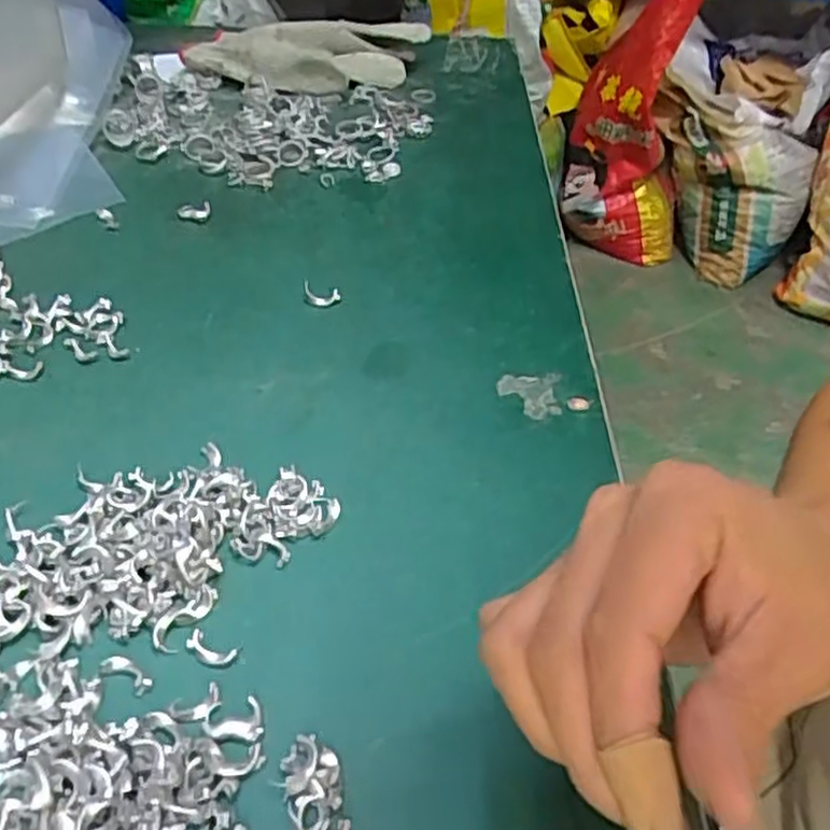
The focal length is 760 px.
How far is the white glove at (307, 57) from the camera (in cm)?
62.1
